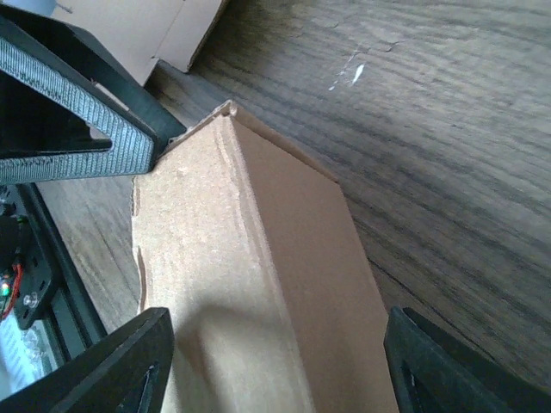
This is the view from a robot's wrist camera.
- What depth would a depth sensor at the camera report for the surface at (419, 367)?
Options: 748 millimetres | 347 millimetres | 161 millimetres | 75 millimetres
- 75 millimetres
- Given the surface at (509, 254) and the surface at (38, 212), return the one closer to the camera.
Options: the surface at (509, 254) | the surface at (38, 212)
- the surface at (509, 254)
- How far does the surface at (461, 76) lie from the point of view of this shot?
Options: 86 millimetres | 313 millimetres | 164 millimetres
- 164 millimetres
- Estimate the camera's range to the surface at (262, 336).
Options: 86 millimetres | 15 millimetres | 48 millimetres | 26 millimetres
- 86 millimetres
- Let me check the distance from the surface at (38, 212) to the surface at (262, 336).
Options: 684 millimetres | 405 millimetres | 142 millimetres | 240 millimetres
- 405 millimetres
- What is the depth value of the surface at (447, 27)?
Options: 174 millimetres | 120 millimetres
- 174 millimetres
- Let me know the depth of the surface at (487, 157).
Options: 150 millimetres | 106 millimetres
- 150 millimetres
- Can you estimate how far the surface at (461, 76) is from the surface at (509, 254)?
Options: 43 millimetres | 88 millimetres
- 88 millimetres
